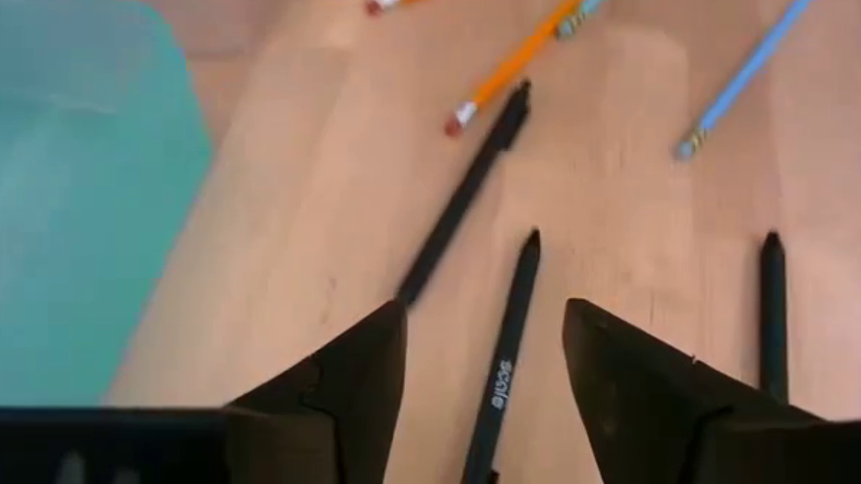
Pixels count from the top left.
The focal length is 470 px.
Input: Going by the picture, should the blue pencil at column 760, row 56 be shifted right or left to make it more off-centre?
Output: right
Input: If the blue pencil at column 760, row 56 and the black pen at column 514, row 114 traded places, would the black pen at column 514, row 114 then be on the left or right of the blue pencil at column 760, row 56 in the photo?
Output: right
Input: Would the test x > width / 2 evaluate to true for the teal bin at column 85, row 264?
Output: no
